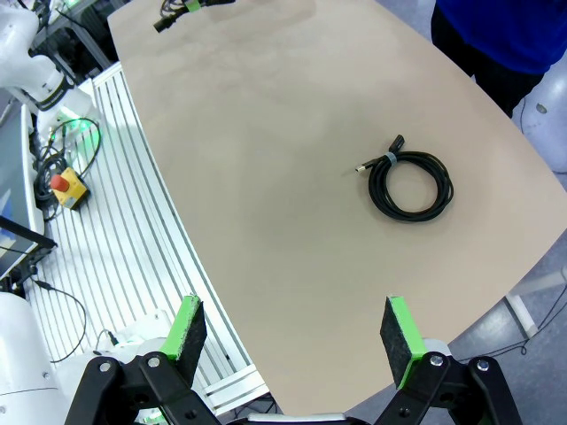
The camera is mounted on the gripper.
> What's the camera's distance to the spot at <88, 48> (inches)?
58.6 in
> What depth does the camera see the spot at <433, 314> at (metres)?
0.399 m
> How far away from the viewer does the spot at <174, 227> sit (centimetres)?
66.0 cm
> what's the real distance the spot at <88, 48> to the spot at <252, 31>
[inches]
61.0 in
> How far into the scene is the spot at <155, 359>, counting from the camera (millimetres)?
93 mm
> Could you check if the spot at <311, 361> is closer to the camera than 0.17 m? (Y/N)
N
